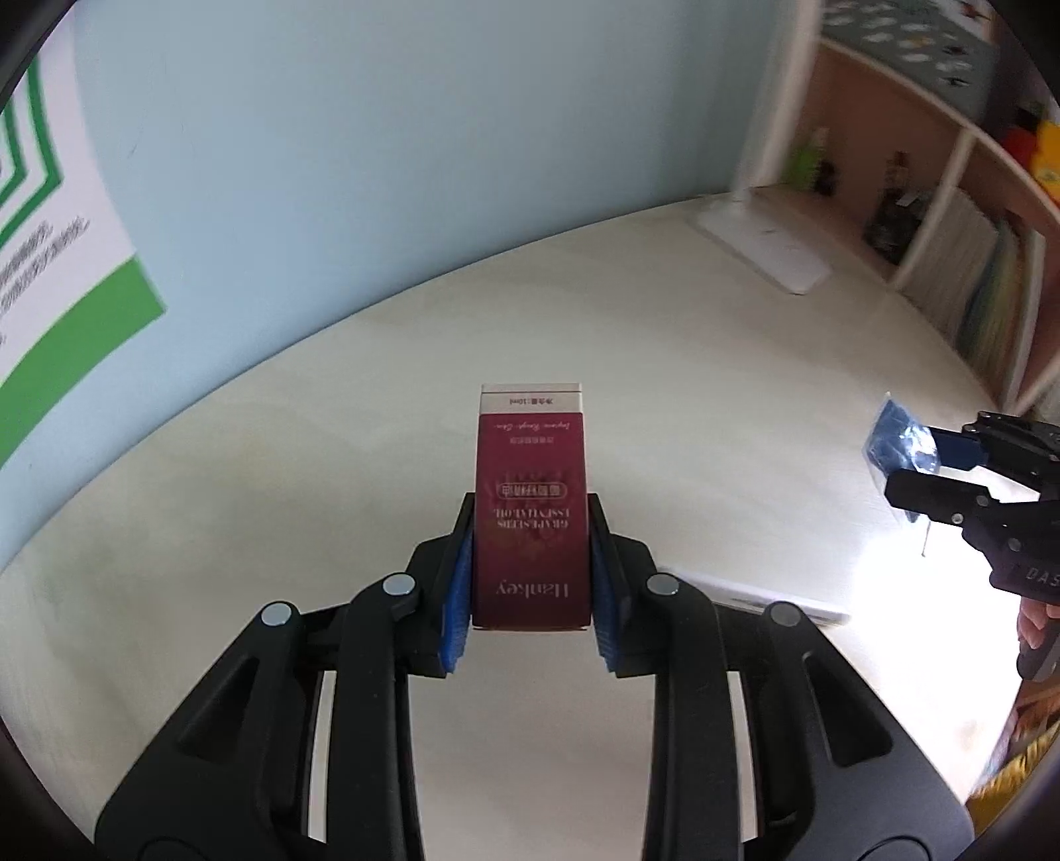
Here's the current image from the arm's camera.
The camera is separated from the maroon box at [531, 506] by 9.8 centimeters.
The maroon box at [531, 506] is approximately 2.7 centimeters in width.
